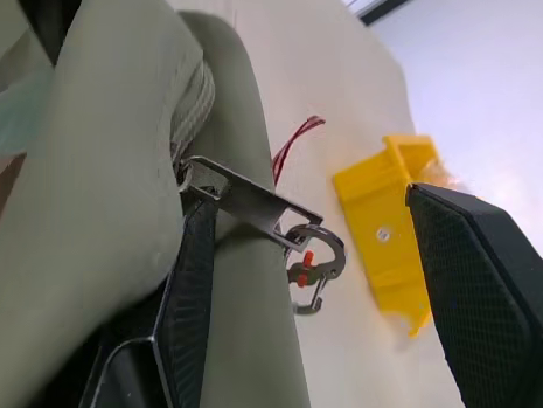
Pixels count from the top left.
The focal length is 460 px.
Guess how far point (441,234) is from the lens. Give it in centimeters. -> 8.3
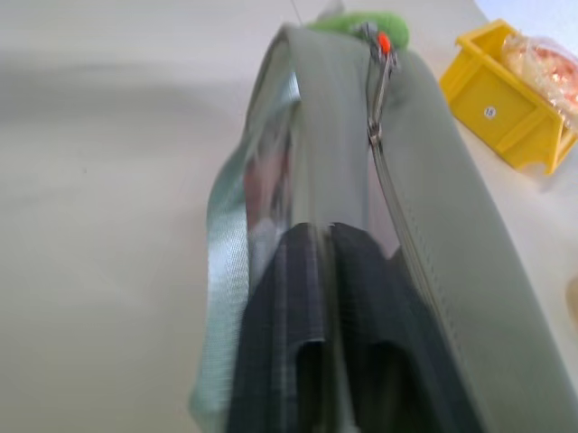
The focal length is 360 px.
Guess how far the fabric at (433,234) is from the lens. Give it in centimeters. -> 10.5
